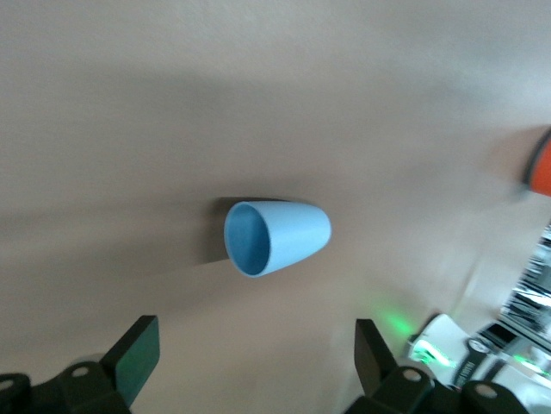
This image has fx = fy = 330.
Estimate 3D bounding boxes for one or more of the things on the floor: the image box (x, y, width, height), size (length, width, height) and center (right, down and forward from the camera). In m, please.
light blue cup: [225, 201, 106, 77], [0.113, 0.069, 0.077], [0.004, 0.016, 0.355] m

